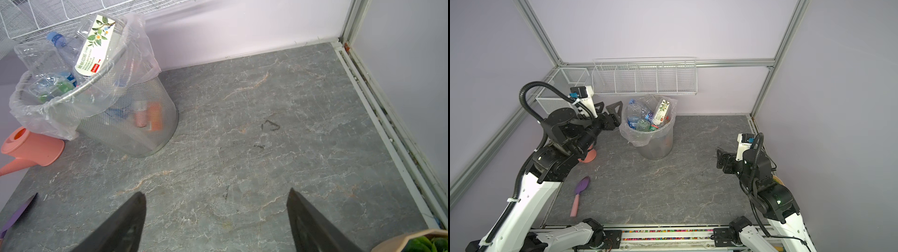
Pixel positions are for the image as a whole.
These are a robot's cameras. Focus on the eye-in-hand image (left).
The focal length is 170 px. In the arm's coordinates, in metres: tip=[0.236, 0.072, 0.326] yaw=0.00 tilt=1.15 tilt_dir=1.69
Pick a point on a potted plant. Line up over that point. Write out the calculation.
Potted plant: pixel (412, 246)
Where the gripper would land: (256, 232)
Error right in the picture ≈ 0.193 m
Error up in the picture ≈ -0.022 m
Picture right, in the arm's axes = (cos(yaw), sin(yaw)) = (cos(0.00), sin(0.00)) = (1.000, 0.000)
Picture up, in the arm's axes = (-sin(yaw), cos(yaw)) = (0.000, 1.000)
Move = error right × picture right + error up × picture up = 0.193 × (1.000, 0.000) + (-0.022) × (0.000, 1.000) = (0.193, -0.022) m
New position = tip + move = (0.236, 0.072) + (0.193, -0.022) = (0.429, 0.050) m
Distance to move = √(0.193² + (-0.022)²) = 0.194 m
Lined up before moving (within 0.02 m)? 0.194 ≥ 0.02, so no
